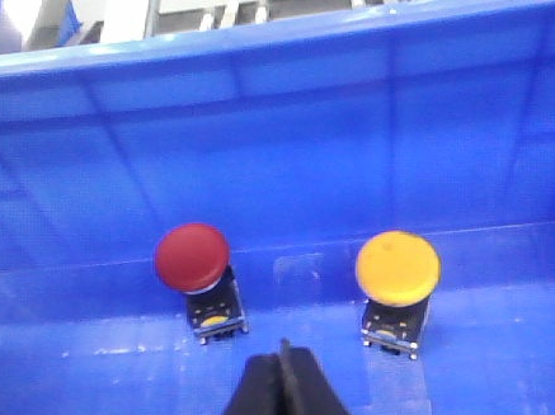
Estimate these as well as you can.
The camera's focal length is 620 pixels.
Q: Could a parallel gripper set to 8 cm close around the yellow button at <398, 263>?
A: yes
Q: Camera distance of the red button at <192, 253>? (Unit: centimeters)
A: 31.5 cm
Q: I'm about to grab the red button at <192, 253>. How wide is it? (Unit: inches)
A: 1.5 in
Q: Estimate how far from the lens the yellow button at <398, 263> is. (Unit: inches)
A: 11.5 in
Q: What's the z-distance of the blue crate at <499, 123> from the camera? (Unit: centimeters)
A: 31.2 cm
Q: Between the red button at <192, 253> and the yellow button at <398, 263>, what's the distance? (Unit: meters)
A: 0.102 m
